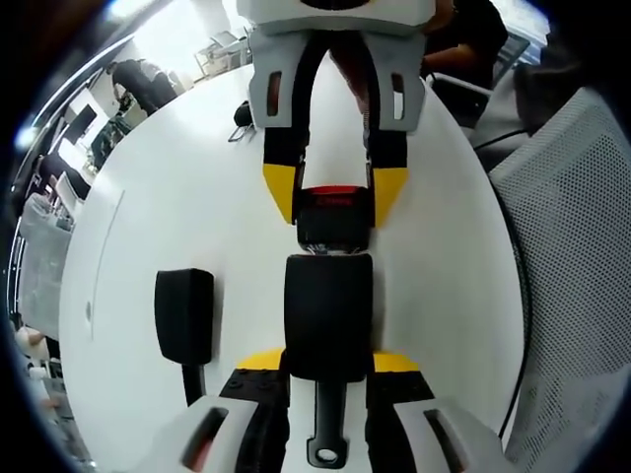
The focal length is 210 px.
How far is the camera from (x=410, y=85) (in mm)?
78

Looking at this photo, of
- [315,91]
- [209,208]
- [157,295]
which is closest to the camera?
[157,295]

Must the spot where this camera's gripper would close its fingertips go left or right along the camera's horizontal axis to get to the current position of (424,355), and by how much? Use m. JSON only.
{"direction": "right", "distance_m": 0.061}

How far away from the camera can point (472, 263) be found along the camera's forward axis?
5.05 inches

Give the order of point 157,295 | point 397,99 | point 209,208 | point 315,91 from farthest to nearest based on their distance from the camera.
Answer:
point 315,91
point 209,208
point 157,295
point 397,99

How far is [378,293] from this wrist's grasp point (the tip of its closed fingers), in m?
0.05

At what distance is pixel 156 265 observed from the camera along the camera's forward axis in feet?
0.53

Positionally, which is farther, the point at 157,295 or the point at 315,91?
the point at 315,91

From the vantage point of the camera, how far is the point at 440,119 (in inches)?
7.20

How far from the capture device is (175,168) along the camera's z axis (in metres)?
0.21

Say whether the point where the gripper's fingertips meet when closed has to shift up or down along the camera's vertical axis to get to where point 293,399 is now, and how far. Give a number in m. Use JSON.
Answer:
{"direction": "down", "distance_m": 0.040}

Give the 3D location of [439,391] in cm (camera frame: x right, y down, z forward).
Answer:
(7.7, 9.5, 10.2)

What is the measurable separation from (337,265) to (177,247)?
0.519 feet

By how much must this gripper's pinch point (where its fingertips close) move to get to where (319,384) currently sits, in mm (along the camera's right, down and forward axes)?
(-7, 18, -13)

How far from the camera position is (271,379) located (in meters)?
0.07

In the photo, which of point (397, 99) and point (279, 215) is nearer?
point (397, 99)

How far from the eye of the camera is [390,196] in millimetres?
124

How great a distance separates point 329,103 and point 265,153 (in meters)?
0.16

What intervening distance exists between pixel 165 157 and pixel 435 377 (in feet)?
1.36

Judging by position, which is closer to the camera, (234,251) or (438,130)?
(234,251)

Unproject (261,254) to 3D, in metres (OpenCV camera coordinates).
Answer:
(-0.047, 0.003, 0.150)

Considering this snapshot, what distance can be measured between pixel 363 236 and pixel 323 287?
0.04 m

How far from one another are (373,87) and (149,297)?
0.25 m

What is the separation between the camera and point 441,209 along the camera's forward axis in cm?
14.6

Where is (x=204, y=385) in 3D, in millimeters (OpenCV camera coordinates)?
(-95, 107, 119)

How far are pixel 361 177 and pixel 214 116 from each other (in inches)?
10.36

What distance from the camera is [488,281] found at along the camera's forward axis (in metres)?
0.12
